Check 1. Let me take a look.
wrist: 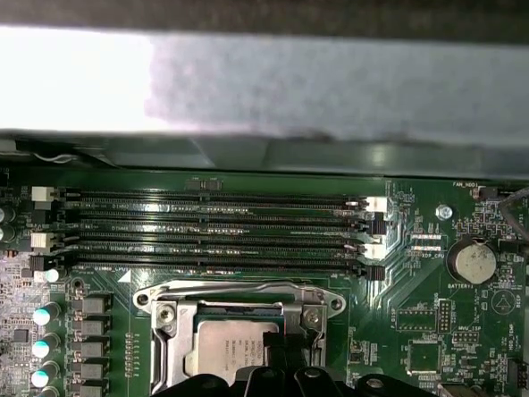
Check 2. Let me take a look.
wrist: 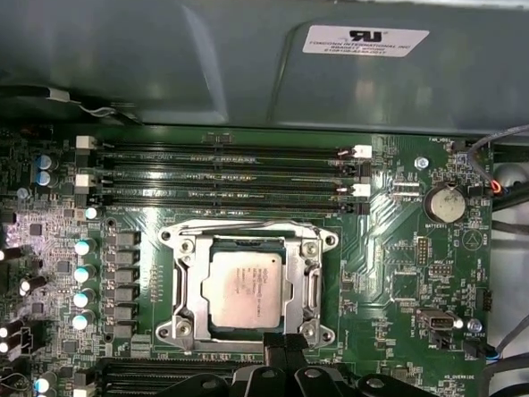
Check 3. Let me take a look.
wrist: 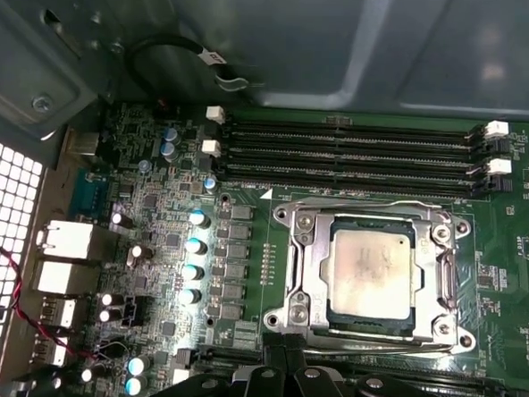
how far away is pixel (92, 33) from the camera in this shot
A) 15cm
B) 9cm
A
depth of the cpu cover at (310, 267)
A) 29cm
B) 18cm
B
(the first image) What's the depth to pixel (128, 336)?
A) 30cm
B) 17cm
B
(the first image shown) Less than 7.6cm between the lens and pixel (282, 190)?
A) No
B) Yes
A
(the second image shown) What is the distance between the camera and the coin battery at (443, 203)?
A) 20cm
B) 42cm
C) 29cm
A
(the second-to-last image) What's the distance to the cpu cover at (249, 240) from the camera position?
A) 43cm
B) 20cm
B
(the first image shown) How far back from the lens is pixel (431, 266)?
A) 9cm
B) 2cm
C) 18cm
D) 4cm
C
